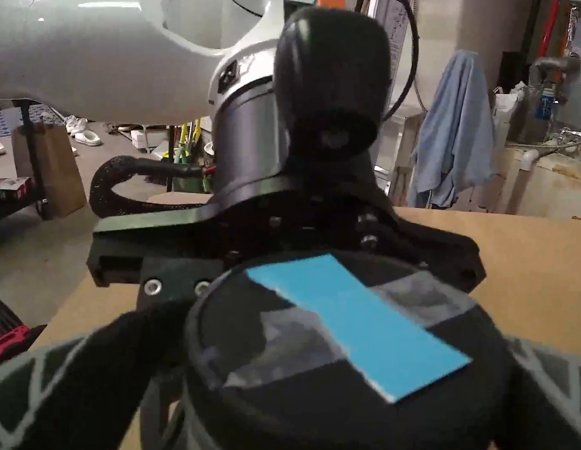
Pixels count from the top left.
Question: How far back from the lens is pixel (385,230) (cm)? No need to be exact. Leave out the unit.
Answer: 14

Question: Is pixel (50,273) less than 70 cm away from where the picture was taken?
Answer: No.

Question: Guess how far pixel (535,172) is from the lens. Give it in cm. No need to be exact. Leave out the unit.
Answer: 117

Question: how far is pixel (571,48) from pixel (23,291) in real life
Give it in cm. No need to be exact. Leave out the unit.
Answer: 208

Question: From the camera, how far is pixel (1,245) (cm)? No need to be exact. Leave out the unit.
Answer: 173

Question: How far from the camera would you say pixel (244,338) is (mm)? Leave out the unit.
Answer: 83

